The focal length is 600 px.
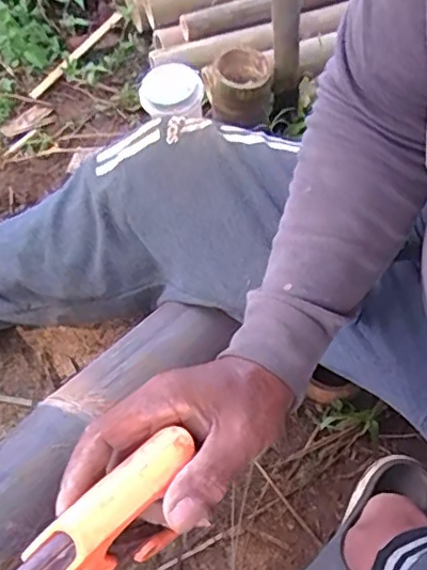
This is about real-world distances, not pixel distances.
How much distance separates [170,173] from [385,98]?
0.261m

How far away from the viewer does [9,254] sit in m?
0.694

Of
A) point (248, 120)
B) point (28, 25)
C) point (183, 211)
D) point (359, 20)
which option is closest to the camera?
point (359, 20)

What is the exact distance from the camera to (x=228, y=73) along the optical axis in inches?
35.41

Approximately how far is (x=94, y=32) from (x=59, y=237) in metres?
0.610

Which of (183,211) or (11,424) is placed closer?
(183,211)

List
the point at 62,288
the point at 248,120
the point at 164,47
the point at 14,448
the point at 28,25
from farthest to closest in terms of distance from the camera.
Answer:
the point at 28,25 > the point at 164,47 > the point at 248,120 > the point at 62,288 > the point at 14,448

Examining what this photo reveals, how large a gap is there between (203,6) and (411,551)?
34.24 inches

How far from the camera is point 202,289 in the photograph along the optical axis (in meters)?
0.577

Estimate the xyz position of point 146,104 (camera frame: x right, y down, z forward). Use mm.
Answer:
(-92, -251, 882)

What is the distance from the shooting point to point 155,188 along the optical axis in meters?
0.590

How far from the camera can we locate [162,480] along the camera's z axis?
31.7 centimetres

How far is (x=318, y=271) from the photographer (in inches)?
14.97

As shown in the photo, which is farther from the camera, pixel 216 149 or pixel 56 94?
pixel 56 94

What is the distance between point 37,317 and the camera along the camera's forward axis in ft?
2.363

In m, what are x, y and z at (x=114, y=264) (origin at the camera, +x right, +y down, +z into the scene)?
(-0.102, -0.021, 0.644)

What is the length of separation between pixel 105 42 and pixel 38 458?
2.740ft

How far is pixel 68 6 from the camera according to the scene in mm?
1130

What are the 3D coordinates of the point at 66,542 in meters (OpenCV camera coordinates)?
(-0.076, 0.133, 0.307)

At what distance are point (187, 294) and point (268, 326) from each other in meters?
0.238

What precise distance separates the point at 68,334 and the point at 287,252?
1.457ft

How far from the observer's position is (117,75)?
1.076 metres

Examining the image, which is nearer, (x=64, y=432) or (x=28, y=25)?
(x=64, y=432)
